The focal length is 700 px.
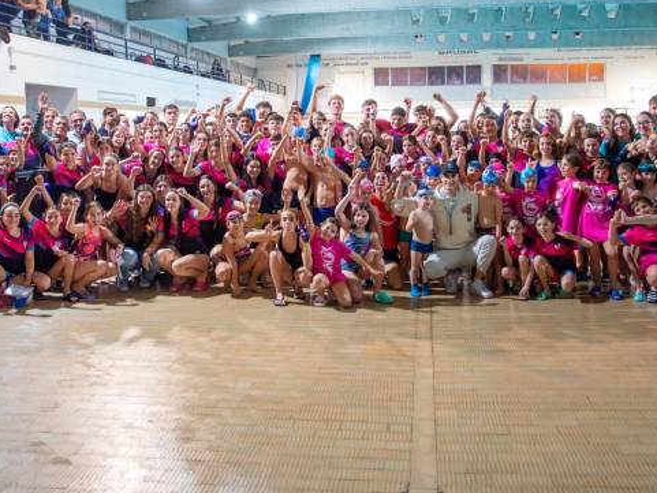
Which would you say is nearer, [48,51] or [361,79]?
[48,51]

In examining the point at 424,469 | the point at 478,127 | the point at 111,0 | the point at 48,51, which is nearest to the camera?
the point at 424,469

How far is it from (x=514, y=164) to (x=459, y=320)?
2.32 meters

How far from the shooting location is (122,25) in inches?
940

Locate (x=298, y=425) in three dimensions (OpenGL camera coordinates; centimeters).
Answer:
(-16, -95, -372)

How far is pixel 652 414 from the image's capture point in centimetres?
380

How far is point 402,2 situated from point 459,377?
14800mm

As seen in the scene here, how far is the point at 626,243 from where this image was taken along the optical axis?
671 cm

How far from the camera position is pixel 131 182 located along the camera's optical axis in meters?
7.41

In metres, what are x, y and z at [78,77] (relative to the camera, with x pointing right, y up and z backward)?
(-5.93, 4.02, -16.51)

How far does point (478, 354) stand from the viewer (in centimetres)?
498

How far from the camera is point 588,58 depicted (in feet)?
104

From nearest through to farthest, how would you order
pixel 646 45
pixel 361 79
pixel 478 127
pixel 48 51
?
pixel 478 127
pixel 48 51
pixel 646 45
pixel 361 79

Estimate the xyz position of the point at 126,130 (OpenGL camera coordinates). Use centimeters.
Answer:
(-232, 133, -800)

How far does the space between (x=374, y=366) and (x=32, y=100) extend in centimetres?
1442

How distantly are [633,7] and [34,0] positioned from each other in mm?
17479

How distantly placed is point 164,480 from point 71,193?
15.9 ft

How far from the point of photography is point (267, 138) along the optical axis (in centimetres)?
813

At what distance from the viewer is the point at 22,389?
429 centimetres

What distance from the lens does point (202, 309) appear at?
641 centimetres

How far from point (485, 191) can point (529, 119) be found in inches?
53.6

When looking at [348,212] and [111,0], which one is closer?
[348,212]
